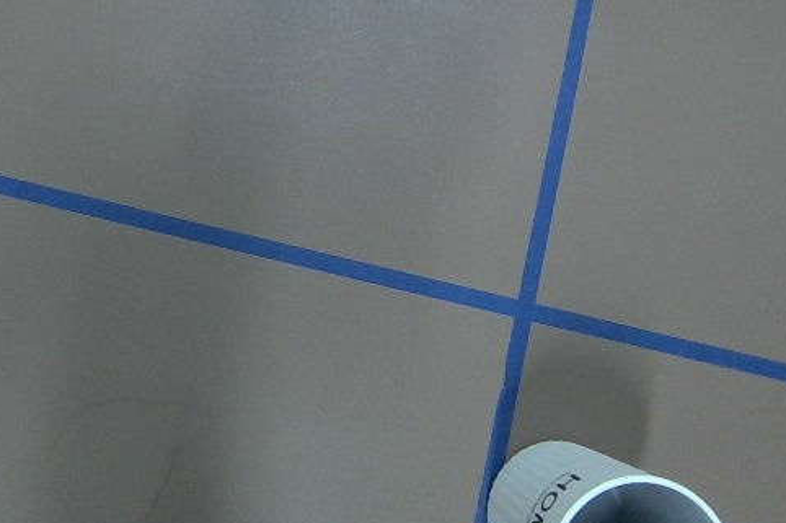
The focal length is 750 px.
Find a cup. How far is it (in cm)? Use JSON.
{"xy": [573, 509], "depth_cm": 31.0}
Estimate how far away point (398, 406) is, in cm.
40.2
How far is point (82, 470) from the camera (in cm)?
38.5
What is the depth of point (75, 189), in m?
0.406
